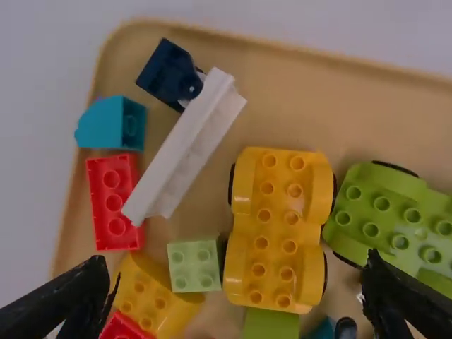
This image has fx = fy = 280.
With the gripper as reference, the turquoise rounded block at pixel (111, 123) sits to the left.
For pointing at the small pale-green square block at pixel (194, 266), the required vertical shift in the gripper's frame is down.
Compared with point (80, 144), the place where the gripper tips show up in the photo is lower.
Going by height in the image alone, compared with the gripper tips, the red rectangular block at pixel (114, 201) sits higher.
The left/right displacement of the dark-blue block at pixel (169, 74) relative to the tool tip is 3.7 centimetres to the left.
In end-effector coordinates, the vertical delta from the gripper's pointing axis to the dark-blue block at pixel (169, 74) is 5.3 centimetres up.
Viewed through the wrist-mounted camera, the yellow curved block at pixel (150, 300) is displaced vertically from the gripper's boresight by 7.9 centimetres down.
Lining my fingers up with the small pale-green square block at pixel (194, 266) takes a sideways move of 2.4 centimetres to the left.
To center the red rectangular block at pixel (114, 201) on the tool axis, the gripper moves 8.1 centimetres to the left and 2.9 centimetres down.
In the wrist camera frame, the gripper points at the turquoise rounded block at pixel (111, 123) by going up.
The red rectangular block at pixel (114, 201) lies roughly 12.5 centimetres from the fingertips.
